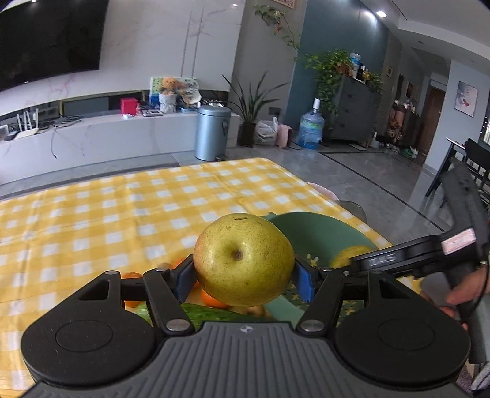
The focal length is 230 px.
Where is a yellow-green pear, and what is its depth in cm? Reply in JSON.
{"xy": [243, 258], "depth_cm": 11.3}
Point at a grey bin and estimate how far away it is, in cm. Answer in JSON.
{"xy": [213, 133], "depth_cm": 158.6}
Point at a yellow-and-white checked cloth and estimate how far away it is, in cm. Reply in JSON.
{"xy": [122, 214], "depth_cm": 38.8}
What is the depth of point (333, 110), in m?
2.470
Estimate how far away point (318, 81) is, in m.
2.380
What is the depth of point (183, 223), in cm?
40.2
